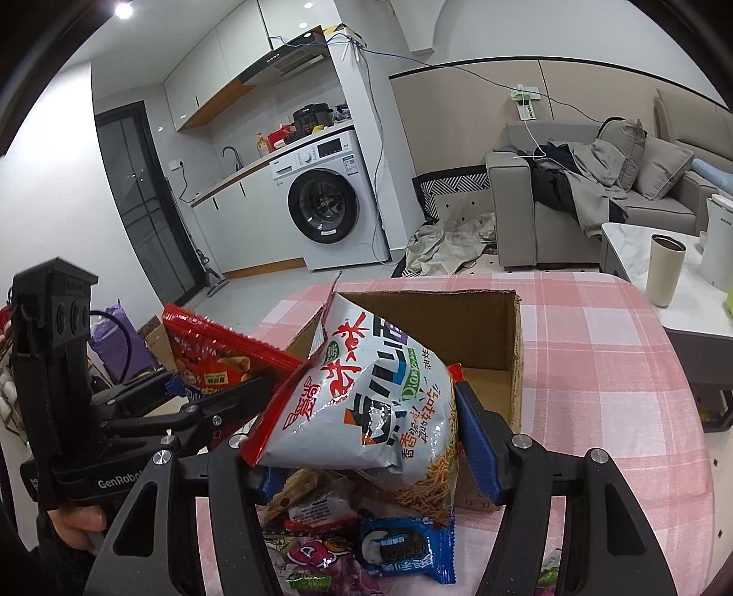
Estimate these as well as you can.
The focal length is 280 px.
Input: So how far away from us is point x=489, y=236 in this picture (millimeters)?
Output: Roughly 1852 mm.
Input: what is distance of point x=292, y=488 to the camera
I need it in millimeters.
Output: Point x=292, y=488 sits about 216 mm away.
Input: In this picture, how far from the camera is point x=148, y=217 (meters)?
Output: It's about 2.036 m away.
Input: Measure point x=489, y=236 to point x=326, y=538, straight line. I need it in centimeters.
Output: They're about 202.6 cm apart.
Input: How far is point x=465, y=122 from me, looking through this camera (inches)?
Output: 66.8 in from the camera.
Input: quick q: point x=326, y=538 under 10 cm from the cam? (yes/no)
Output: no
